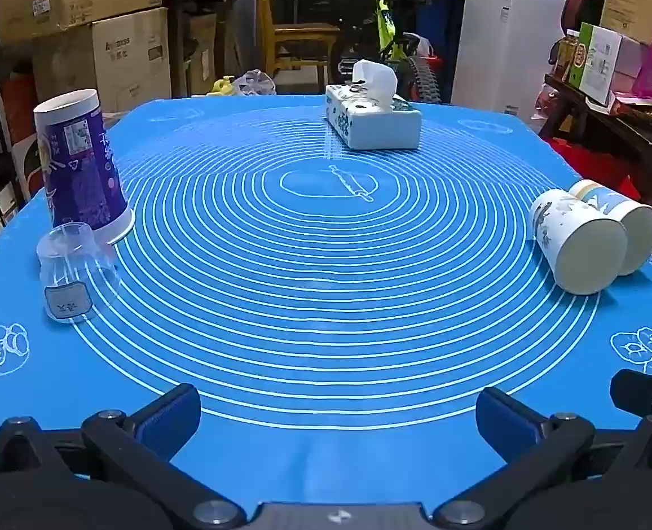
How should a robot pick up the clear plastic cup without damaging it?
Grip it gently by its sides, since thin plastic can crush easily.
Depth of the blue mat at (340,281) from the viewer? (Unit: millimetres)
286
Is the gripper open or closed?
The gripper is open, with a wide gap between its fingers.
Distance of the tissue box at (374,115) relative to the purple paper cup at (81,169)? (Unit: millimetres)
311
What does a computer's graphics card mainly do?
It processes and renders the images shown on the display.
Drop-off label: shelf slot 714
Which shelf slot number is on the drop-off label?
Slot 714
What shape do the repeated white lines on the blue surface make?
Concentric rings
